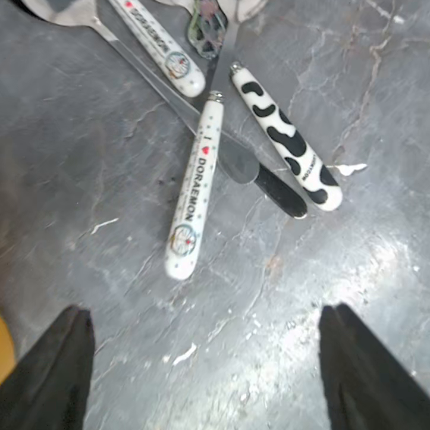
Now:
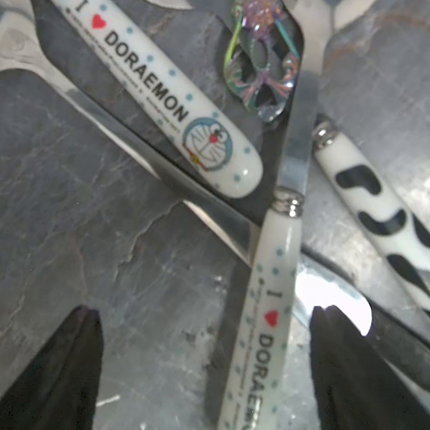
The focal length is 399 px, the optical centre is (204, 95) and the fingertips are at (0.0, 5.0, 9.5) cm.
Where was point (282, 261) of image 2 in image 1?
[212, 122]
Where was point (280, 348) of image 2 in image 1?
[209, 166]
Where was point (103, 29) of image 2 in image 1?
[130, 7]
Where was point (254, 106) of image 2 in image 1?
[202, 52]
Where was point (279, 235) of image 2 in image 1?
[211, 110]
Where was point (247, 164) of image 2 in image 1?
[196, 77]
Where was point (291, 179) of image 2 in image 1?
[218, 87]
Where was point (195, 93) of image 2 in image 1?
[173, 41]
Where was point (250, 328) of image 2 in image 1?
[194, 156]
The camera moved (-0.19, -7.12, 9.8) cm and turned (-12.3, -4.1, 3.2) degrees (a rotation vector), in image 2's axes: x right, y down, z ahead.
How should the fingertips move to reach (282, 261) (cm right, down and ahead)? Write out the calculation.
Same point in image 1: (212, 122)
Lens distortion: small
Corrected for the turn = (212, 122) rotated by (12.3, 4.1, -3.2) degrees = (240, 35)
Parallax in y = 35 - 261 = -226 px
Pixels from centre = 35 - 95 = -60 px
Depth = (focal length * move down - pixels from centre * move ahead) / parallax = (399 * (-7.12) - (-60) * 9.8) / (-226) = (-2840.88 - (-588)) / (-226) = -2252.88 / (-226) = 10.0 cm
Right of the camera: about 2.0 cm
Down from the camera: about 3.9 cm
Offset = (right, down, depth) - fingertips = (2.0, 3.9, 10.0) - (0.0, 5.0, 9.5) = (2.0, -1.1, 0.5) cm
Between the fingers? maybe
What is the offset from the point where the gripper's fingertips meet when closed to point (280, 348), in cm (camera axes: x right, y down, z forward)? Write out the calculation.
Same point in image 1: (209, 166)
Lens distortion: small
Corrected for the turn = (209, 166) rotated by (12.3, 4.1, -3.2) degrees = (239, 79)
Parallax in y = 79 - 348 = -269 px
Pixels from centre = 79 - 95 = -16 px
Depth = (focal length * move down - pixels from centre * move ahead) / parallax = (399 * (-7.12) - (-16) * 9.8) / (-269) = (-2840.88 - (-156.8)) / (-269) = -2684.08 / (-269) = 10.0 cm
Right of the camera: about 1.9 cm
Down from the camera: about 5.9 cm
Offset = (right, down, depth) - fingertips = (1.9, 5.9, 10.0) - (0.0, 5.0, 9.5) = (1.9, 0.9, 0.5) cm
Between the fingers? yes
